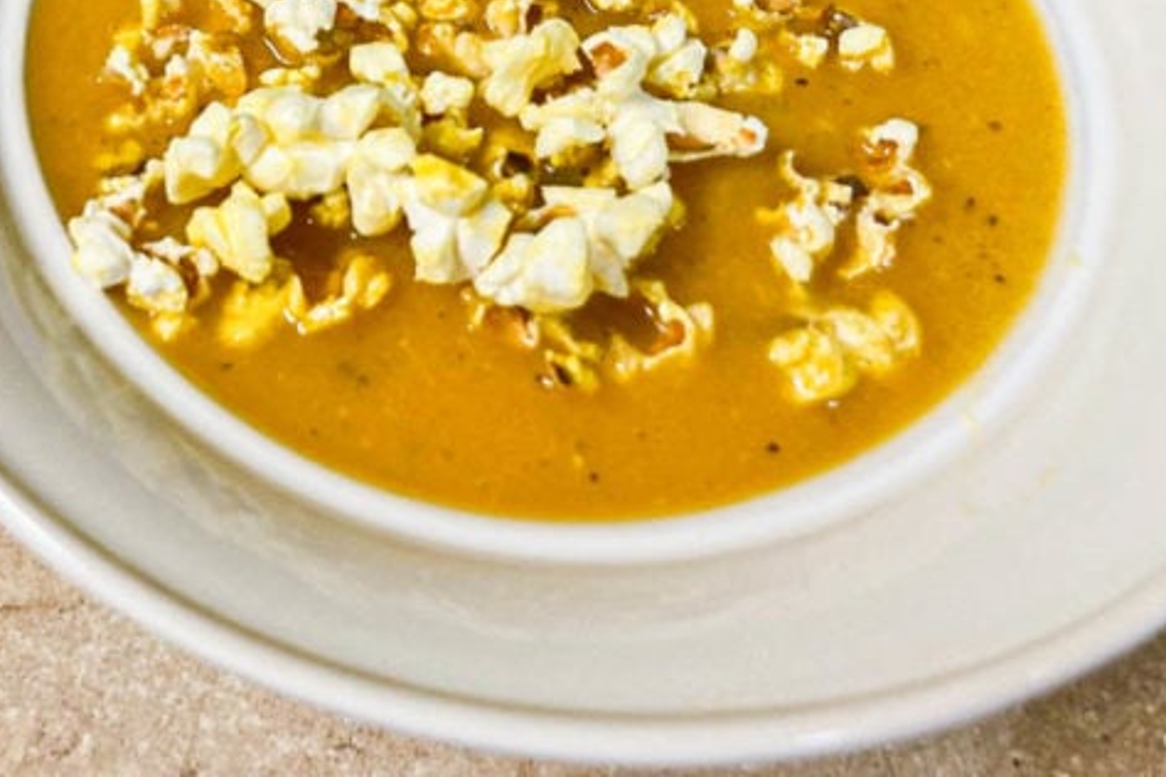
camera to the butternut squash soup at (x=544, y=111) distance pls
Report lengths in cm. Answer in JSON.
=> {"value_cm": 36.5}
